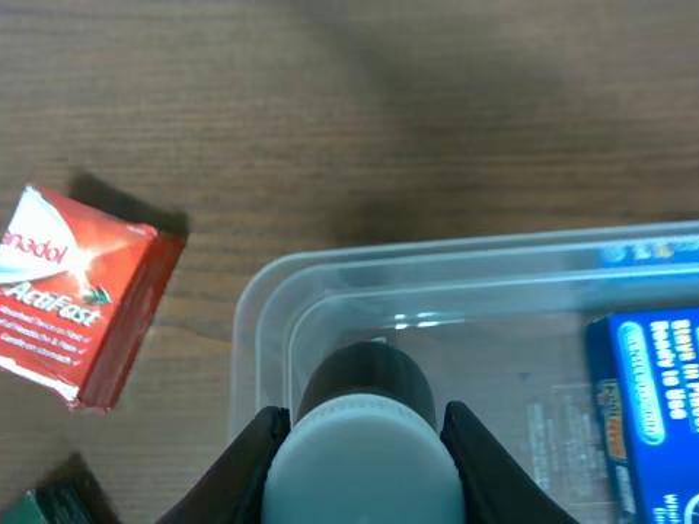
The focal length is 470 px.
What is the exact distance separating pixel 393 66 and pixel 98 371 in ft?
0.677

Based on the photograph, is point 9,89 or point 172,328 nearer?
point 172,328

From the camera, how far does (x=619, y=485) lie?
0.183 m

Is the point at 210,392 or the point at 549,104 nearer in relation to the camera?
the point at 210,392

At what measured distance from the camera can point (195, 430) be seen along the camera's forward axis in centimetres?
21.3

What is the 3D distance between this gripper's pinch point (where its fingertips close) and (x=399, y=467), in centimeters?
2.7

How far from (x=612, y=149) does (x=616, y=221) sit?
0.038m

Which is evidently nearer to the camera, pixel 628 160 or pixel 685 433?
pixel 685 433

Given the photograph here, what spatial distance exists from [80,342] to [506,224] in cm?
19.5

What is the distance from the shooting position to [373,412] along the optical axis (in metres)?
0.071

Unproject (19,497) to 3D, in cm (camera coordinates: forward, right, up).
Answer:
(21.1, -14.9, -10.6)

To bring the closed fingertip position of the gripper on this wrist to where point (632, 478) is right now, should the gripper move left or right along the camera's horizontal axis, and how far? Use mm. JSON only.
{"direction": "right", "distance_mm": 104}

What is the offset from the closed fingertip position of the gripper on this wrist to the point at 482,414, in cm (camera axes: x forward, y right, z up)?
(11.0, 5.9, -3.3)

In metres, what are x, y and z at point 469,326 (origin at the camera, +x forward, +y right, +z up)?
(0.215, 0.055, -0.030)

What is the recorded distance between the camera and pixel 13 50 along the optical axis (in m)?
0.274

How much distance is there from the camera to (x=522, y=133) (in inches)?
9.36

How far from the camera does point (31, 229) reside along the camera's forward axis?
0.204 metres

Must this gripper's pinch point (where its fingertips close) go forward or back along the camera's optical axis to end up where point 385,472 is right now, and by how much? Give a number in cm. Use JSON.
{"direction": "back", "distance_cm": 2.6}

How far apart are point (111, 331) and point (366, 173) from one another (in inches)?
5.39

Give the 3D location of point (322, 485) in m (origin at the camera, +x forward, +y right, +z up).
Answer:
(0.070, -0.004, -0.033)

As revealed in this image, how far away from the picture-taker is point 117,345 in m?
0.205

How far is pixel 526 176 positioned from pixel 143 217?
7.61 inches

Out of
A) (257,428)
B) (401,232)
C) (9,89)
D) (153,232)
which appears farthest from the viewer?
(9,89)

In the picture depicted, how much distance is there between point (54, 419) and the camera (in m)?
0.218

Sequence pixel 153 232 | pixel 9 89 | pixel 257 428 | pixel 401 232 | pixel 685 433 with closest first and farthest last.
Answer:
pixel 257 428 < pixel 685 433 < pixel 153 232 < pixel 401 232 < pixel 9 89

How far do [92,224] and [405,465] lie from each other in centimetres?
18.8

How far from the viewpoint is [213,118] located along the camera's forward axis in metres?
0.252
